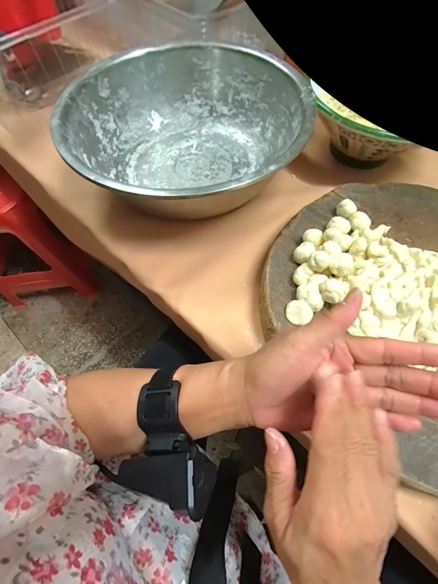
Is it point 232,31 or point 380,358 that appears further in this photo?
point 232,31

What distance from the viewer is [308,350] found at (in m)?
0.175

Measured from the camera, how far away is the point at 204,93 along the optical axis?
468 millimetres

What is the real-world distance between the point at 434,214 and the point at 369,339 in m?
0.273

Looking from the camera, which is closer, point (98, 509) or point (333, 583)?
point (333, 583)

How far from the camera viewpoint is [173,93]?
467 mm

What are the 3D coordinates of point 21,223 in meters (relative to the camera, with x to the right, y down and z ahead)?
(-0.604, -0.210, 0.789)

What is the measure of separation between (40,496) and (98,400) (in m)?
0.079

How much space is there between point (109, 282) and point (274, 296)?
954mm

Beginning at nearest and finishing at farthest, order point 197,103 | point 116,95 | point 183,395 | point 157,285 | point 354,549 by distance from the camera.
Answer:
point 354,549 → point 183,395 → point 157,285 → point 116,95 → point 197,103

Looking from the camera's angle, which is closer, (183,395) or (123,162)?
(183,395)

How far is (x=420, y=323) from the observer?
0.234 metres

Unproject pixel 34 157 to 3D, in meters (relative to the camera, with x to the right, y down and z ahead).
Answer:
(-0.329, -0.240, 0.461)

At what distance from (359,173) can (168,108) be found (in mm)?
365

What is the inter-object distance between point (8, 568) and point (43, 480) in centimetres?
3.7

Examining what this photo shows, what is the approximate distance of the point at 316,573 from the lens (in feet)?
0.478

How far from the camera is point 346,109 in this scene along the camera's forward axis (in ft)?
1.238

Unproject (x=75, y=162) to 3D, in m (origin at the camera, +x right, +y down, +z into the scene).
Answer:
(-0.166, -0.150, 0.298)

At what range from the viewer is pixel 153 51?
1.376 ft

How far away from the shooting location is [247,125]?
1.524 ft

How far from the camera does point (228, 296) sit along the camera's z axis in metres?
0.335

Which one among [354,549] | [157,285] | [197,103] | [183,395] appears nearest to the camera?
[354,549]

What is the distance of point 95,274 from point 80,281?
0.068 m
